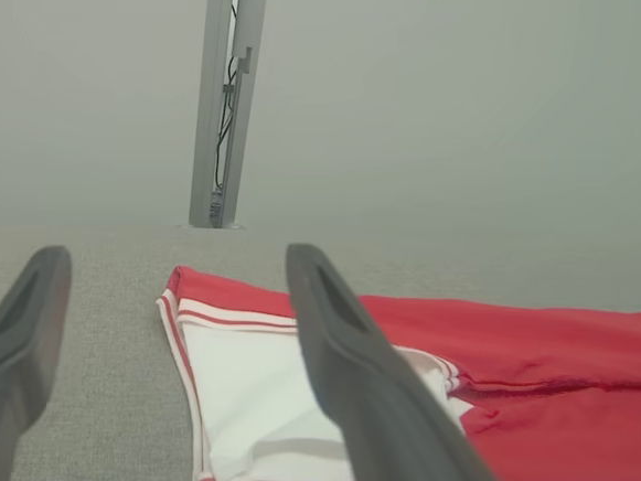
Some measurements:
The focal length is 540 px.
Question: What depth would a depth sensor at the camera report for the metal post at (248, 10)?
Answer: The depth is 69.5 centimeters.

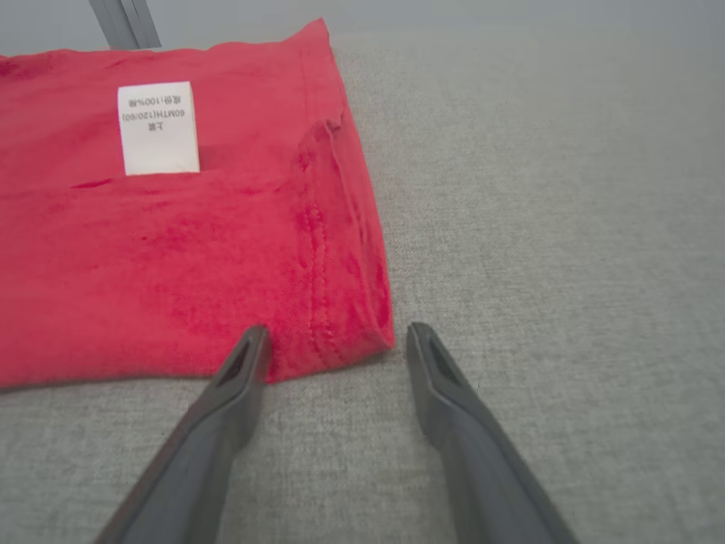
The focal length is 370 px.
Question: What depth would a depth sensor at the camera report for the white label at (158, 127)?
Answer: The depth is 13.2 centimeters.

